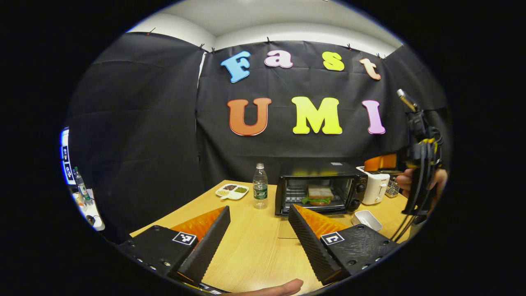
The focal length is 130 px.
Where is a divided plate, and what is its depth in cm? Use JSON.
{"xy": [232, 192], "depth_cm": 60.9}
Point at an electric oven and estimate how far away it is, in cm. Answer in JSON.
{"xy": [320, 188], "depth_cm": 49.9}
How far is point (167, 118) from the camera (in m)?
0.640
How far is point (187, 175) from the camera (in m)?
0.792
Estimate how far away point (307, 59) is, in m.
0.744
